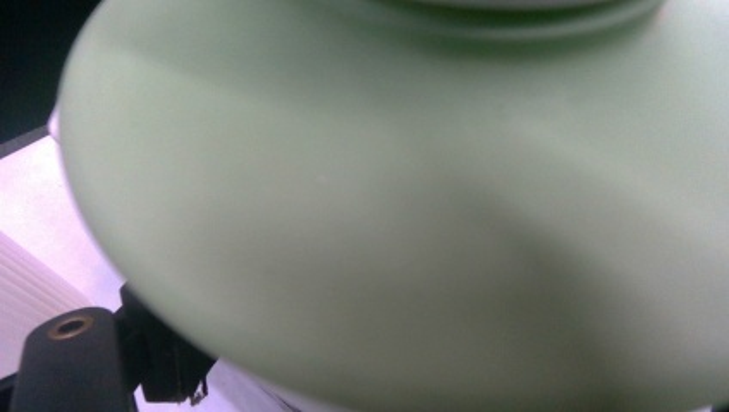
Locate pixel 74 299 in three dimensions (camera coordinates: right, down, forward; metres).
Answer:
(-0.195, 0.064, 0.250)

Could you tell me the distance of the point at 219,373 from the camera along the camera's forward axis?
25.0cm

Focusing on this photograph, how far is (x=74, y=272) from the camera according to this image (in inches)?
11.31

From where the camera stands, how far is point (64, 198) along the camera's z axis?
0.329m

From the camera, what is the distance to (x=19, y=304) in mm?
207

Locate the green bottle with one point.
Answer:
[413, 196]

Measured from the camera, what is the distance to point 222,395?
0.242 meters

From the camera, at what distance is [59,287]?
0.773ft

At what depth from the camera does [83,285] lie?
0.281 m

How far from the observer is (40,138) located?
375mm
